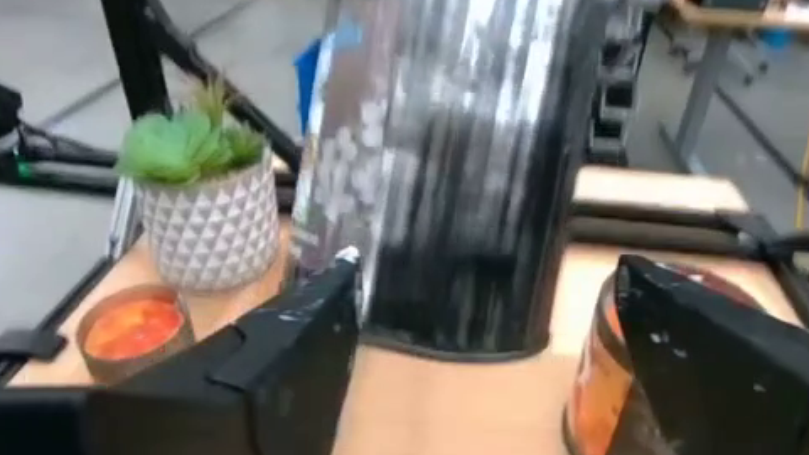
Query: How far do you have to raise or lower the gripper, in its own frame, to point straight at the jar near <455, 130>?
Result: 2.6 centimetres up.
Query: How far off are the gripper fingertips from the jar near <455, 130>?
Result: 3.1 centimetres.
